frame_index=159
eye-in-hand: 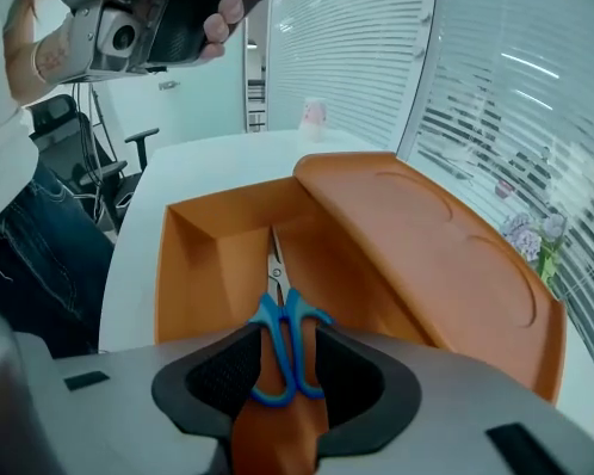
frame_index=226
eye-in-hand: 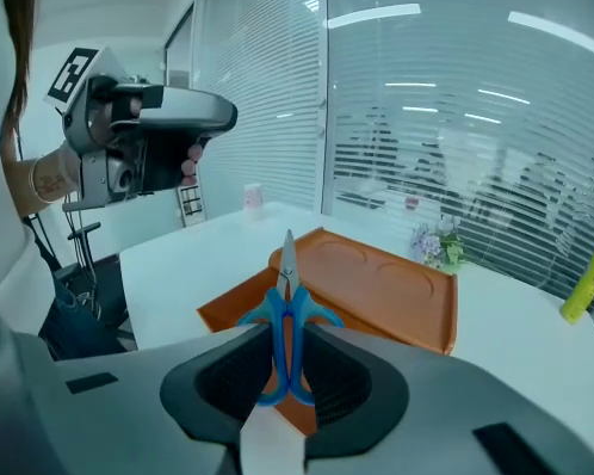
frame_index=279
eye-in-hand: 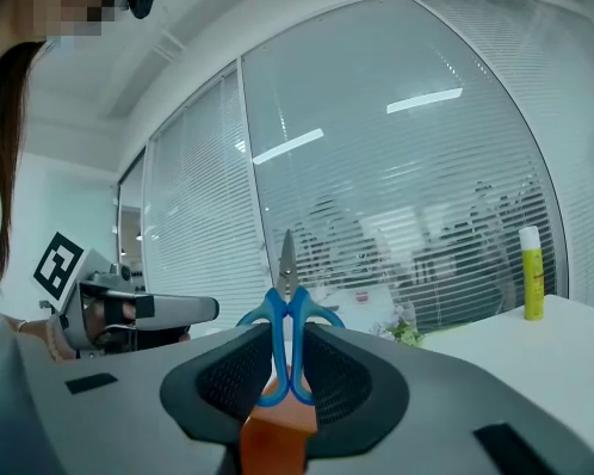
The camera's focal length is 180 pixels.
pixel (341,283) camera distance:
58 cm
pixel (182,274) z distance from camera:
91 cm
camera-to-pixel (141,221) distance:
115 cm
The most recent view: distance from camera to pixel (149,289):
108 cm
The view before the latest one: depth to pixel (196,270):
34 cm
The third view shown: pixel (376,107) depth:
53 cm
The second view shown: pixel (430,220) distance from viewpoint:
44 cm
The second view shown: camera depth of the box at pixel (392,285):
23 cm
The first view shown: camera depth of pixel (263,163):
33 cm
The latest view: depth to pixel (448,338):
38 cm
